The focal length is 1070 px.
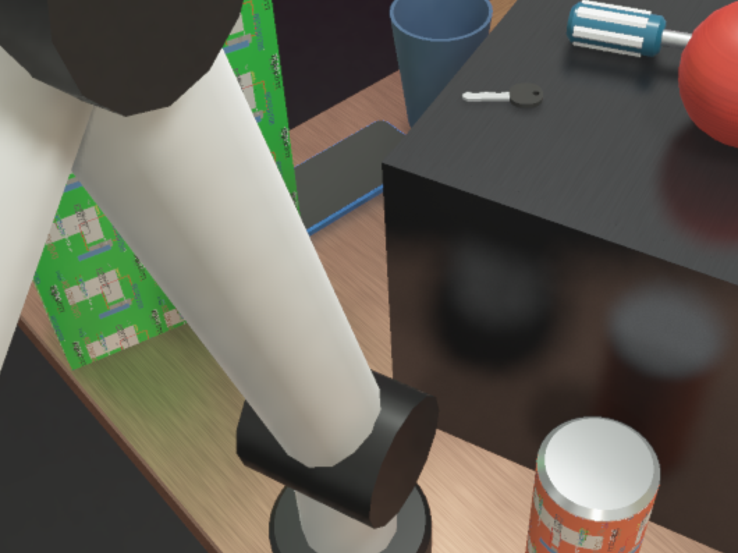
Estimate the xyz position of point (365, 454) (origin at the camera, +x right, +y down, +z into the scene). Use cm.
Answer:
(-0.2, 9.0, 53.6)

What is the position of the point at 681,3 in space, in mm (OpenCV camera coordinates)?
(197, -172, 671)

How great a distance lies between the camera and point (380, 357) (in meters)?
0.78

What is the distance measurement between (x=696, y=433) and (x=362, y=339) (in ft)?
0.91

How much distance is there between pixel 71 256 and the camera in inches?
28.28

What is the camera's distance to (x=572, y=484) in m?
0.56

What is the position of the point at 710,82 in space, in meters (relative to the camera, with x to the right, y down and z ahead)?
(0.173, -0.098, 0.538)

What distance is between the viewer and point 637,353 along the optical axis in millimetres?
579

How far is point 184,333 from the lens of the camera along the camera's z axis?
0.81 metres

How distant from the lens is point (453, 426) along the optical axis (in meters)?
0.72

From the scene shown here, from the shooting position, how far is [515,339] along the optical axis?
62.5cm

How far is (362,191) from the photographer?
2.932 ft

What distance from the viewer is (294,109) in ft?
7.50
